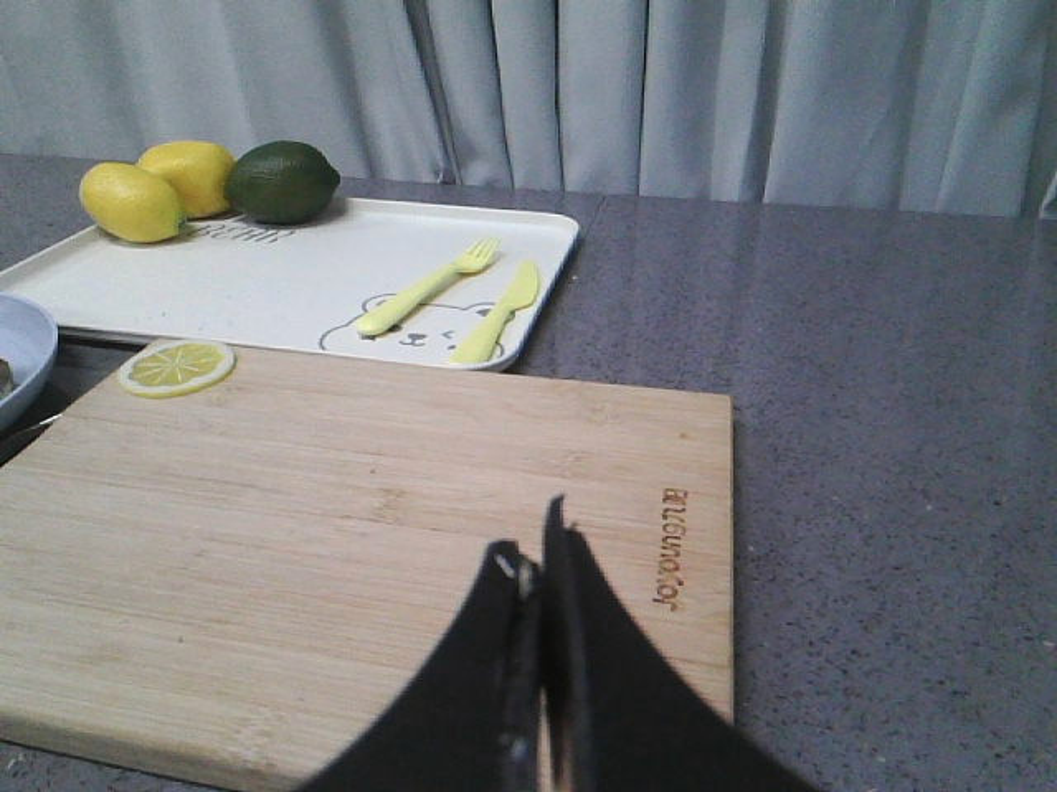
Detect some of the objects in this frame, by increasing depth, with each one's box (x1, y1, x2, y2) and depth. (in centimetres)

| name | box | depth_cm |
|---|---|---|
| wooden cutting board | [0, 348, 732, 790] | 30.9 |
| lemon slice | [117, 340, 236, 398] | 44.3 |
| yellow plastic knife | [449, 261, 540, 363] | 48.5 |
| white tray | [0, 198, 580, 370] | 58.3 |
| yellow plastic fork | [353, 238, 499, 337] | 60.7 |
| yellow lemon | [79, 162, 185, 243] | 61.3 |
| yellow lemon | [137, 140, 236, 219] | 66.3 |

